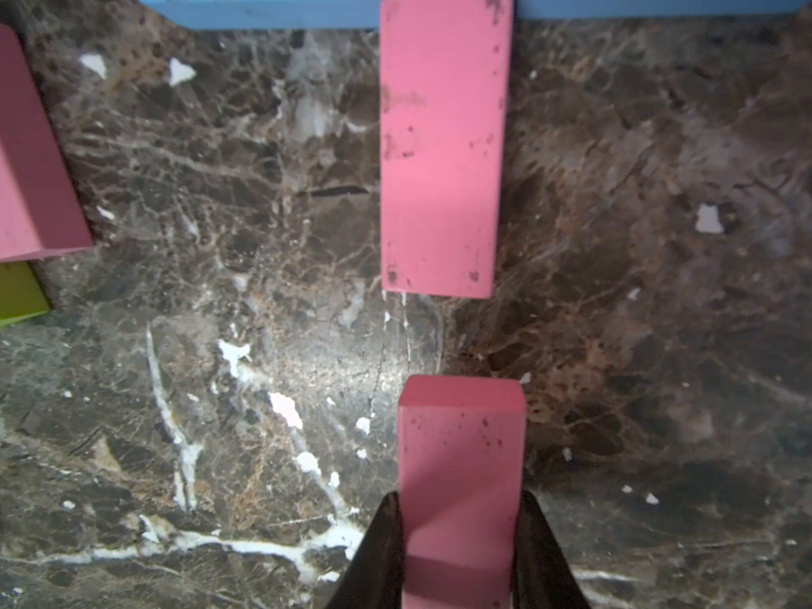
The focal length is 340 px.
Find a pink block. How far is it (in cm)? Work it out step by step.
Position in the image: (442, 153)
Edge pixels: (380, 149), (503, 149)
Apparent size = 503 − 380 = 123 px
Actual size ≈ 2.8 cm
Depth = focal length × actual size / apparent size = 340 × 2.8 / 123 = 7.7 cm
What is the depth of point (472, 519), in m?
0.08
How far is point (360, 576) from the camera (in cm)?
6.6
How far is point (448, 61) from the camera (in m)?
0.07
